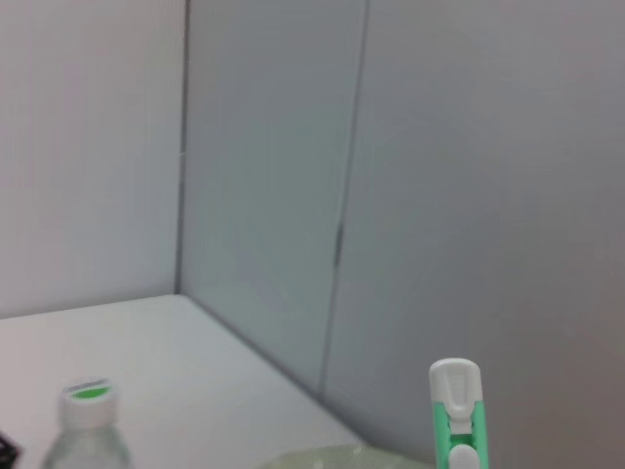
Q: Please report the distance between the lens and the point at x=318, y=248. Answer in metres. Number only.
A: 0.679
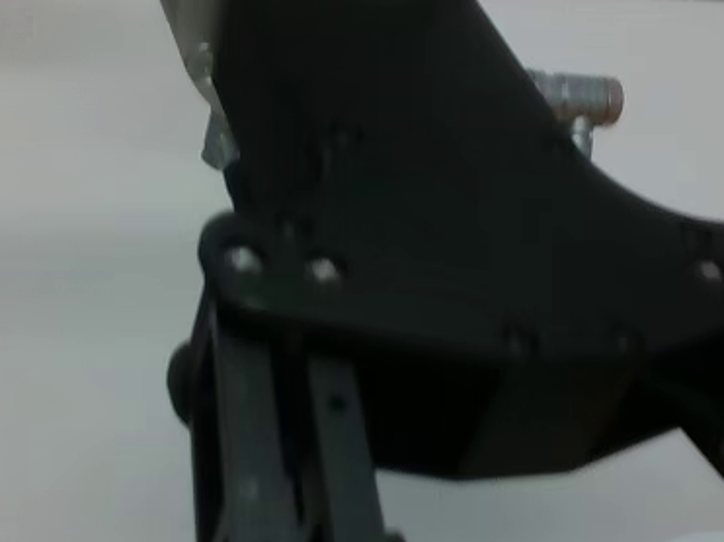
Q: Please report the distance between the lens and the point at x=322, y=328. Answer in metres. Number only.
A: 0.154
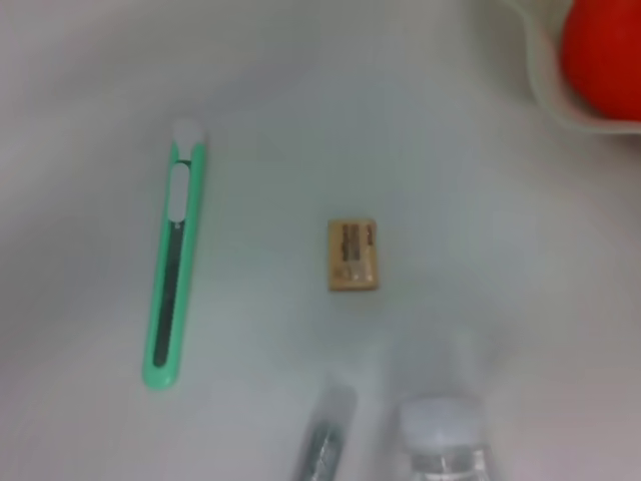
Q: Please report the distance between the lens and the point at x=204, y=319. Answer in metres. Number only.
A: 0.281
